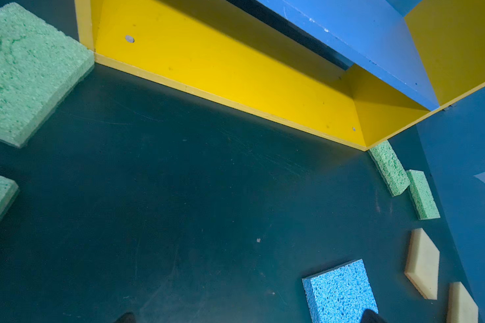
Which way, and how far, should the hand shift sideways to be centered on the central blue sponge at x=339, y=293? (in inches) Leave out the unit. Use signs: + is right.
5.0

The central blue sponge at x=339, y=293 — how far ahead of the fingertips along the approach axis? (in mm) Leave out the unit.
148

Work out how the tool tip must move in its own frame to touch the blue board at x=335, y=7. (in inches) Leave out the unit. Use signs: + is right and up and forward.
4.2, 5.9, 10.1

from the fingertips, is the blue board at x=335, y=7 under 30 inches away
yes

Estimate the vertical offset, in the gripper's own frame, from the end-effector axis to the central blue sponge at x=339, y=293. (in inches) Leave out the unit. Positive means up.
-6.4

